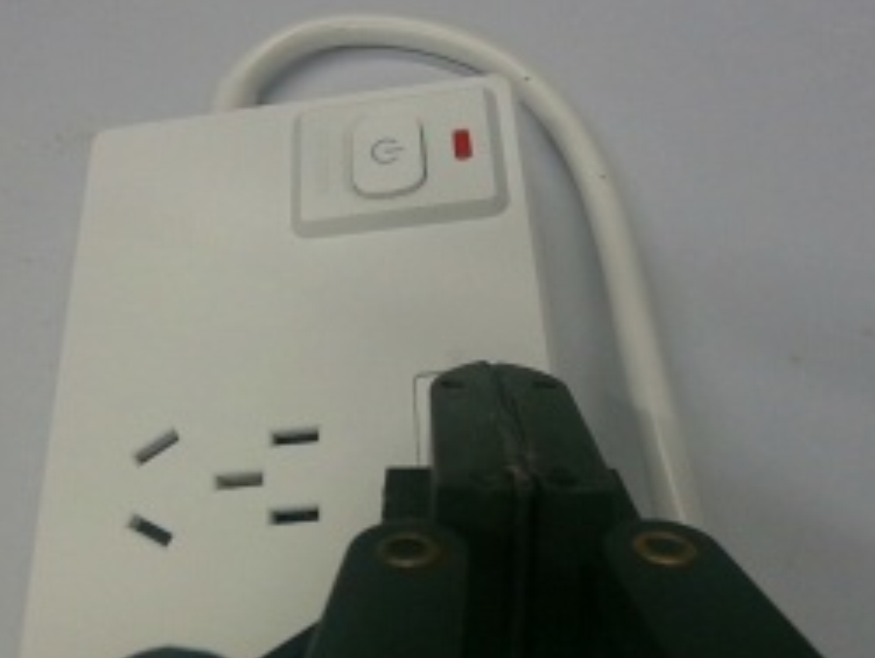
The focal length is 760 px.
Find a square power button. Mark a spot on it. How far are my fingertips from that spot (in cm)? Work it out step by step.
Where the fingertips would meet: at (486, 428), depth ≈ 11.2 cm
Square power button: at (397, 159), depth ≈ 13.6 cm
Forward = object depth − fingertip depth = 13.6 − 11.2 = 2.4 cm
Right of the fingertips ≈ -1.4 cm
Down from the fingertips ≈ -4.7 cm
Straight-line distance = √(forward² + right² + down²) = √(2.4² + (-1.4)² + (-4.7)²) = 5.5 cm
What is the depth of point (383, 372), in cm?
12.3
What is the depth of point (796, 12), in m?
0.173
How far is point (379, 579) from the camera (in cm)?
6.7
